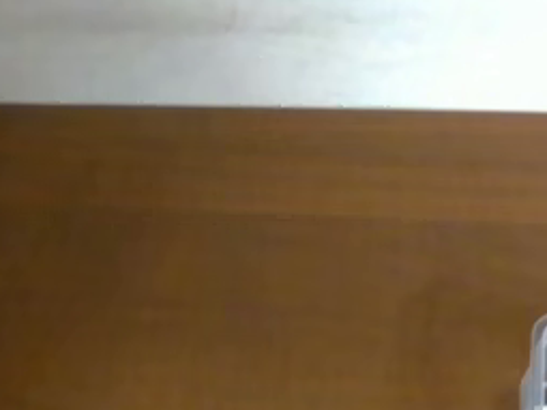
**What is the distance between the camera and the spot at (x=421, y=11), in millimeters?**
That's 701 mm.

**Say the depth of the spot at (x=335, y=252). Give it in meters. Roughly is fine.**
Approximately 0.71 m.

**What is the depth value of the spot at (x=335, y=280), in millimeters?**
Around 693 mm.

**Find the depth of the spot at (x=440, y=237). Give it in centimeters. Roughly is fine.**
Roughly 71 cm.

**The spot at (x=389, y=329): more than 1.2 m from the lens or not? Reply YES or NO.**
NO

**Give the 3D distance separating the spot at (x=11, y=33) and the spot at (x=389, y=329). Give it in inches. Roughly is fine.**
Roughly 21 in.

